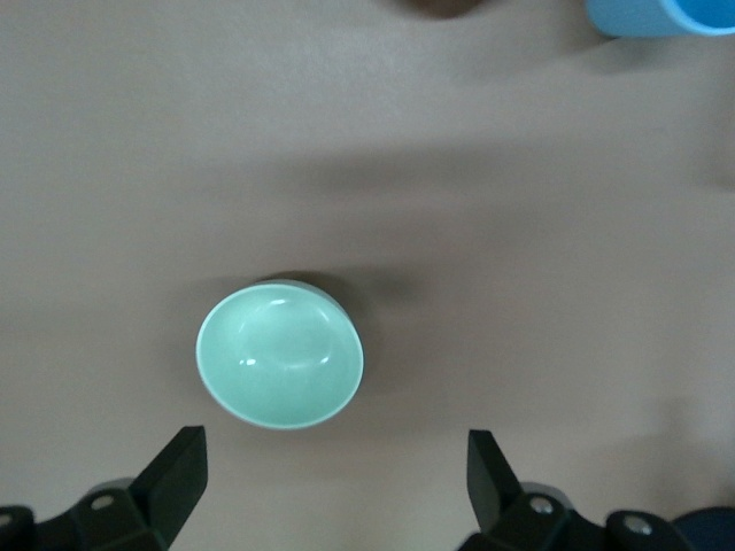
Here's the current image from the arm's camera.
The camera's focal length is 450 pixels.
Work out whether pixel column 277, row 240 or pixel column 267, row 525 is the more distant one. -> pixel column 267, row 525
Depth reading at pixel column 470, row 388? Use mm. No need to be exact. -> 431 millimetres
Range to pixel column 157, row 102? Use mm. No need to be exact. -> 336 millimetres
Please tell me the depth of pixel column 123, row 457 as seen from the camera. Use mm. No need to be exact. -> 456 millimetres
Depth to pixel column 211, row 95, please. Use mm. No need to be exact. -> 335 millimetres
